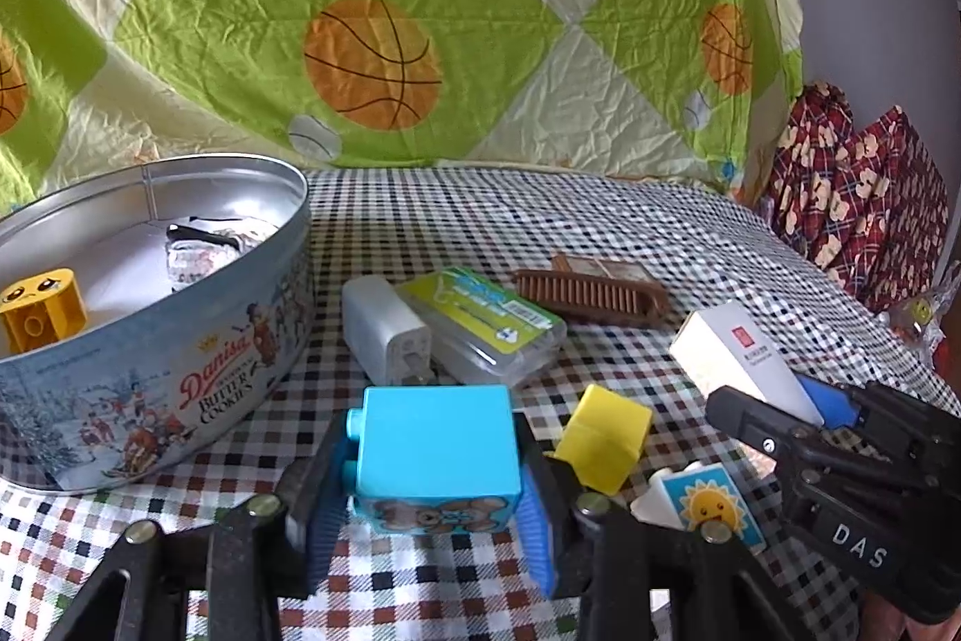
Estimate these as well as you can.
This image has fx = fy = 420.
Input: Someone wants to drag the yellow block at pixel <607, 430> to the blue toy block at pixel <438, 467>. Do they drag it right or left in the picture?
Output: Left
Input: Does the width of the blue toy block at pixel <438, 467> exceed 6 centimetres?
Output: No
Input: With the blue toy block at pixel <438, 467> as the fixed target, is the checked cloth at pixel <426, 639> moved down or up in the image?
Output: Up
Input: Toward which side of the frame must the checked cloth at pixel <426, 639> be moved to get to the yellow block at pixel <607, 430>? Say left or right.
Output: Right
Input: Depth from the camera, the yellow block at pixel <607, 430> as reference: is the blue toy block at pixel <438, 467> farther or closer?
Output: Closer
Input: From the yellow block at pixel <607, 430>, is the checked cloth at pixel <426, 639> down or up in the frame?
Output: Down
